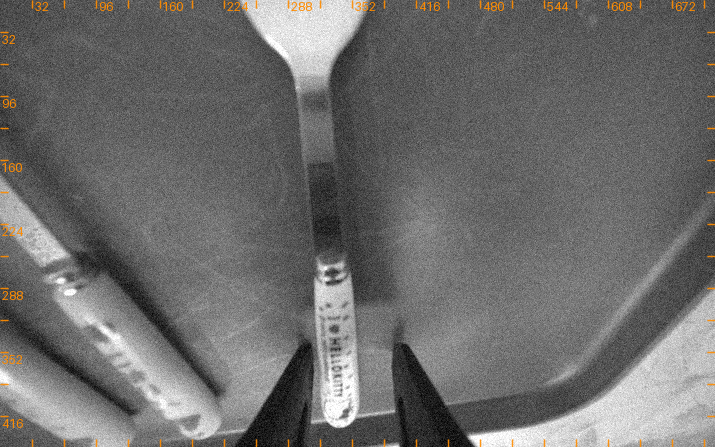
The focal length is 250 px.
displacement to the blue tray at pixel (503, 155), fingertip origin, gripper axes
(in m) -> The blue tray at pixel (503, 155) is 0.034 metres right, 0.074 metres up and 0.004 metres back.
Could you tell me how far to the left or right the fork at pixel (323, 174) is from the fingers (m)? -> 0.007 metres left, roughly.
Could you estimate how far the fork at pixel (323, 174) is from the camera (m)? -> It's about 0.054 metres away.
